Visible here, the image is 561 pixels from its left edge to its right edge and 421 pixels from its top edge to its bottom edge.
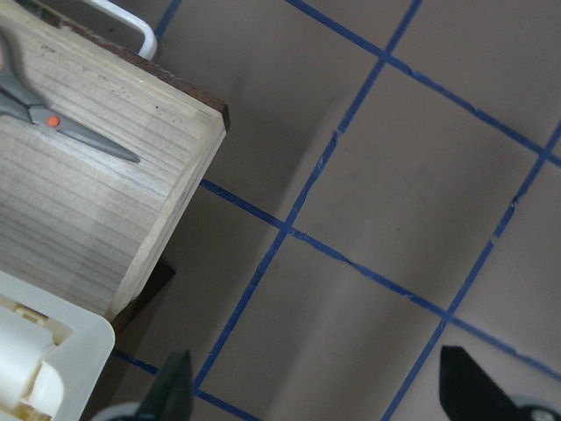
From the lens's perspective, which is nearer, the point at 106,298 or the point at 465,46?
the point at 106,298

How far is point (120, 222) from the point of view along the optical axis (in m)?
0.375

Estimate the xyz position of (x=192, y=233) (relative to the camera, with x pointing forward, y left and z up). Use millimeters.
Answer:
(498, 110, -28)

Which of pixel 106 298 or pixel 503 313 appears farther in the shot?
pixel 503 313

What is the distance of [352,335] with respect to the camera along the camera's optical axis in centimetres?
51.8

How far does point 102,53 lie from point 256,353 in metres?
0.378

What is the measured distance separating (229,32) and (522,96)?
0.363 meters

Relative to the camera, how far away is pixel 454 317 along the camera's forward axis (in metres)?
0.521

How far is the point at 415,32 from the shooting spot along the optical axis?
19.10 inches

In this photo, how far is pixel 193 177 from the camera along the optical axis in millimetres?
343

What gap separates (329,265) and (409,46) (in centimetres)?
28.1

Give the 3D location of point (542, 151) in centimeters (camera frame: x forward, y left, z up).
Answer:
(50.5, -32.3, 7.4)

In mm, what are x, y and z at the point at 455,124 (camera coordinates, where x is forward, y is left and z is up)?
(497, -211, 104)

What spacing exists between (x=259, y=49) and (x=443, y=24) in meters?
0.222

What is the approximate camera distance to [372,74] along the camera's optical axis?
1.601 ft

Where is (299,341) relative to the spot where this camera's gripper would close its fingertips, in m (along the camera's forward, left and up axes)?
(0.356, -0.010, -0.108)

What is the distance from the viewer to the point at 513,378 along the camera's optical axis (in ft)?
1.745

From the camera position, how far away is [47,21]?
1.058 ft

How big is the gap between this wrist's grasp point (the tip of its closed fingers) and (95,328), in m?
0.182

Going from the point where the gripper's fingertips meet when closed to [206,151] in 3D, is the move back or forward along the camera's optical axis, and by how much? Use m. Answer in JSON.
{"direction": "forward", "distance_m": 0.181}

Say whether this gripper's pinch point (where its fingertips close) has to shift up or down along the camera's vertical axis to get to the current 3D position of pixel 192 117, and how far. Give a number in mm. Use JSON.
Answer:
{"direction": "up", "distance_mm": 137}

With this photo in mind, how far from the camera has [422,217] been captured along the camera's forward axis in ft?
1.664

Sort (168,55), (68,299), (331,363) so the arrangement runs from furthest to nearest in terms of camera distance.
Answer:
(331,363), (168,55), (68,299)

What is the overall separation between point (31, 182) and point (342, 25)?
373mm

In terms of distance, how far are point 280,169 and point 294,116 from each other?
66mm

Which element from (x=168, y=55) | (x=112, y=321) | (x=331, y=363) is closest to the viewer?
(x=112, y=321)

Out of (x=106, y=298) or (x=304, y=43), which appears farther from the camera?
(x=304, y=43)
